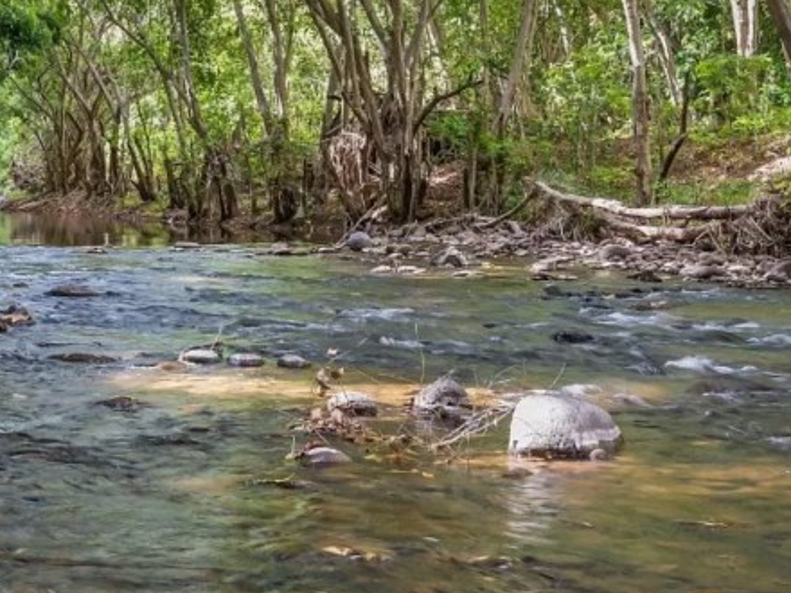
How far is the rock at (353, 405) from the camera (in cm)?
667.6
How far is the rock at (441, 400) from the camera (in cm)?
676.2
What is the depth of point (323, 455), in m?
5.586
